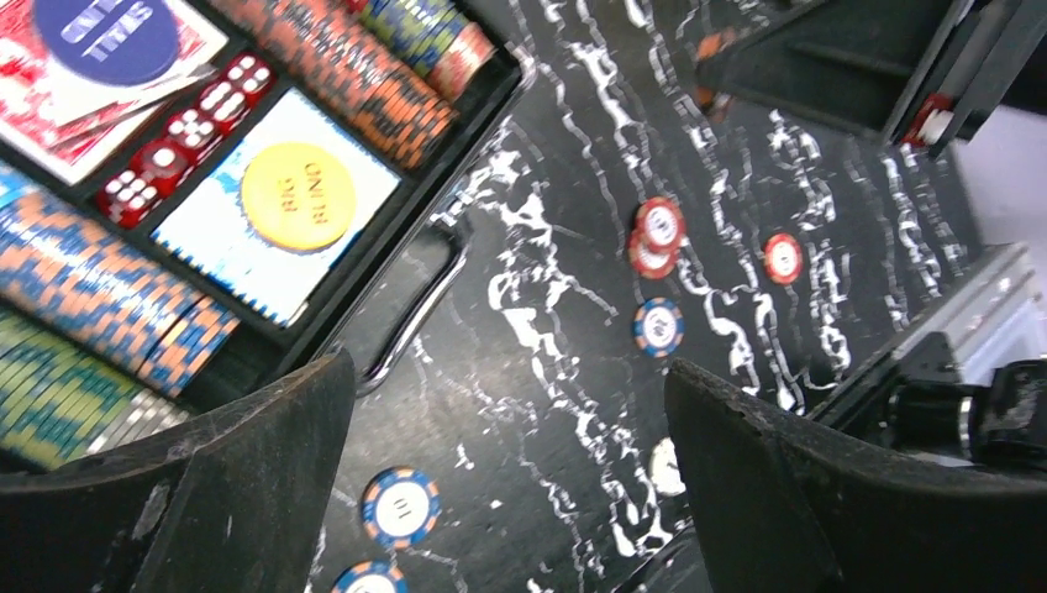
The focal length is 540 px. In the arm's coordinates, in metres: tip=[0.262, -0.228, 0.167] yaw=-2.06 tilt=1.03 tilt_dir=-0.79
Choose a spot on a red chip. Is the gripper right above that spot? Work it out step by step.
Red chip: at (659, 216)
Spot straight below the gripper: (386, 355)
Error right in the picture: about 0.184 m
Error up in the picture: about 0.092 m
Picture right, in the arm's axes = (cos(yaw), sin(yaw)) = (cos(-2.06), sin(-2.06)) = (-0.470, -0.883)
Picture up, in the arm's axes = (-sin(yaw), cos(yaw)) = (0.883, -0.470)
Move = error right * picture right + error up * picture up = 0.184 * (-0.470, -0.883) + 0.092 * (0.883, -0.470) = (-0.005, -0.206) m
Goal = tip + move = (0.262, -0.228) + (-0.005, -0.206) = (0.257, -0.434) m
Distance to move = sqrt((-0.005)^2 + (-0.206)^2) = 0.206 m
Lined up (within 0.02 m)? 0.206 >= 0.02, so no
